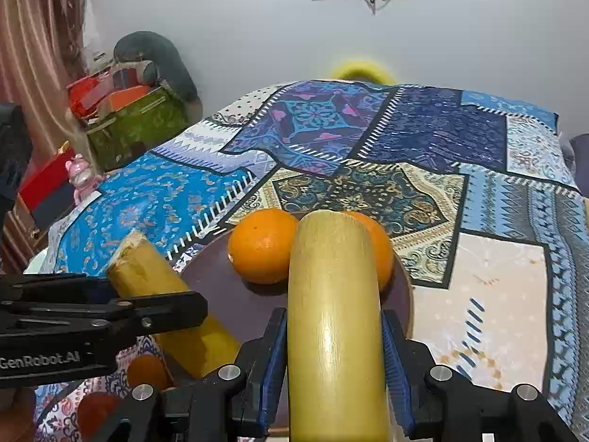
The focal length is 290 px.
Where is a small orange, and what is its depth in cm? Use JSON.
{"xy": [259, 244], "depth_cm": 21.0}
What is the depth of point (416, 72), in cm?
103.6
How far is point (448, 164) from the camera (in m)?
0.349
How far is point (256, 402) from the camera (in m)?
0.069
